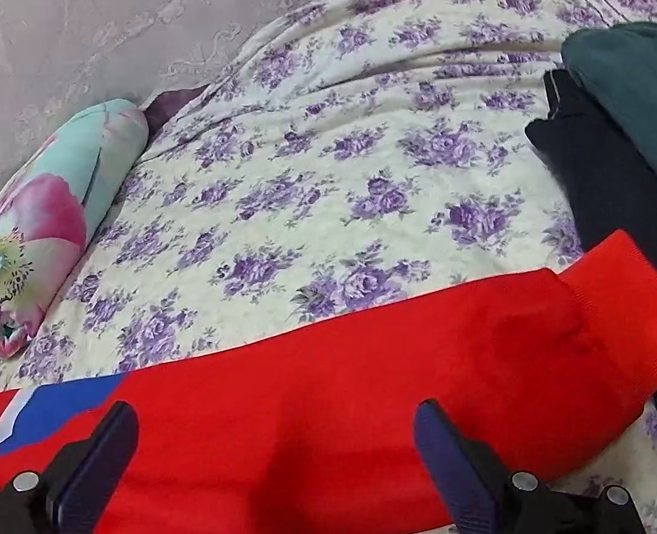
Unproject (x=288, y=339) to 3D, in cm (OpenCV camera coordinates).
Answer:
(-2.2, 3.9, 20.1)

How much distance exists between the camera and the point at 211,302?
0.858ft

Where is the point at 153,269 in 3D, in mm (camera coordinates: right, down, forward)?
(-165, 0, 327)

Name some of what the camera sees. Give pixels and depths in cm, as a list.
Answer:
- red pants (335, 423): 15.5 cm
- pale curtain (93, 11): 40.8 cm

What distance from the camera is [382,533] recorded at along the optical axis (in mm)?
120

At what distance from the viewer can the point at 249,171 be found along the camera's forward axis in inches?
15.46

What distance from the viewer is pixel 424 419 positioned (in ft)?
0.347

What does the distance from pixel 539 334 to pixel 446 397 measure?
52mm

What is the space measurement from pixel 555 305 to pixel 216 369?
0.604 feet

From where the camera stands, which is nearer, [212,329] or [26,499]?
[26,499]

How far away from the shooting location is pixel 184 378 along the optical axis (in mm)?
204

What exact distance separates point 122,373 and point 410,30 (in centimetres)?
44.6

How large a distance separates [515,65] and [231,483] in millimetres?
438

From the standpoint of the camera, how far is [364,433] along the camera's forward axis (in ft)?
0.486

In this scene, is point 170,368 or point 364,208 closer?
point 170,368

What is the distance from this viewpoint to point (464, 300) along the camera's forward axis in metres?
0.175

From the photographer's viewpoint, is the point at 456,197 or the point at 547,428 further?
the point at 456,197

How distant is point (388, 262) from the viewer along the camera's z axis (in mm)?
227
